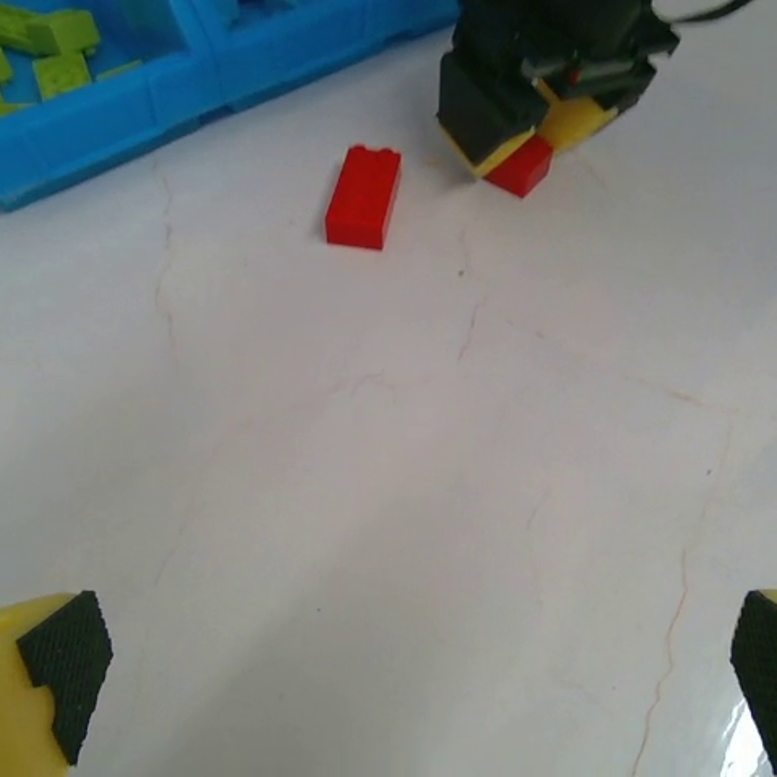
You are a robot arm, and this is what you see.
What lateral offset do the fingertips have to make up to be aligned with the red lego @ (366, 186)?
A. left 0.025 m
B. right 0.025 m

A

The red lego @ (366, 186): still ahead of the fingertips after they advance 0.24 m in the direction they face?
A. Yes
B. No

A

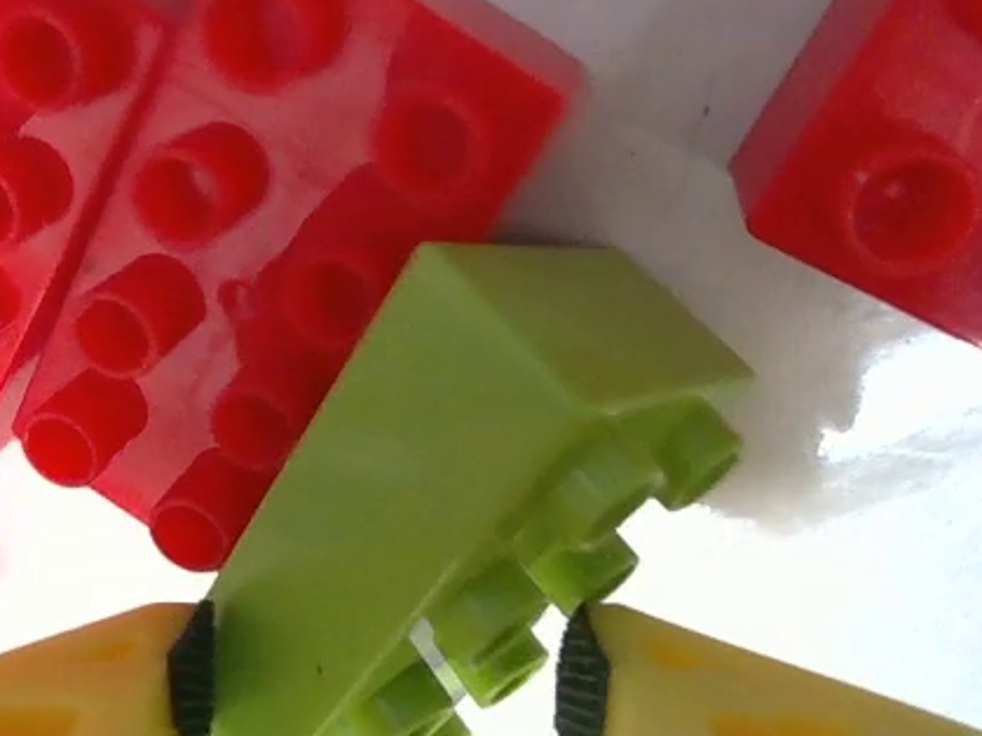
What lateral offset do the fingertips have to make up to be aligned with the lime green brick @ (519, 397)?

Right 0.009 m.

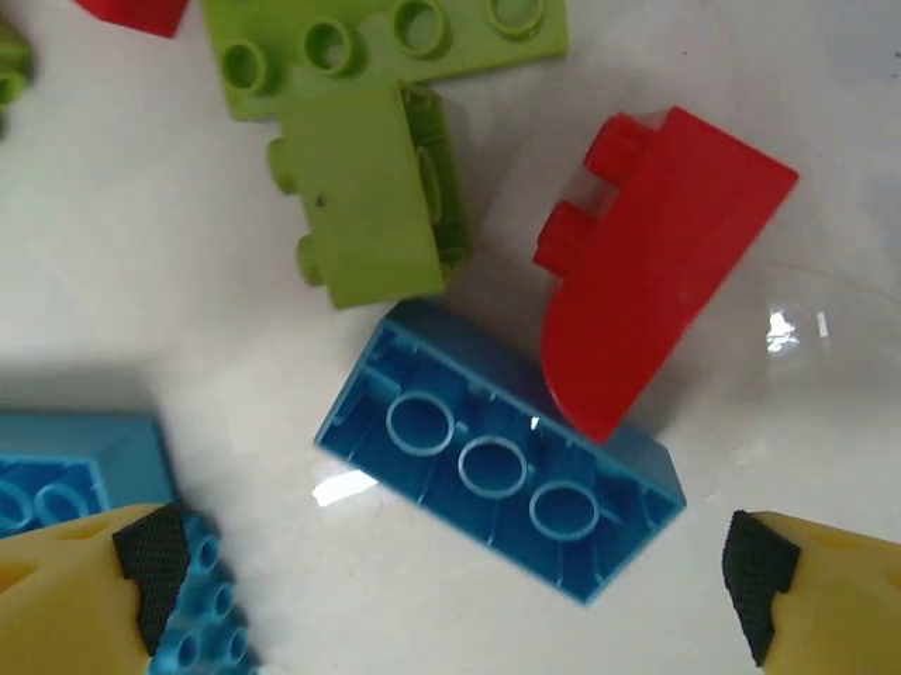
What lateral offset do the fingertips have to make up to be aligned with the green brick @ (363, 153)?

Left 0.014 m.

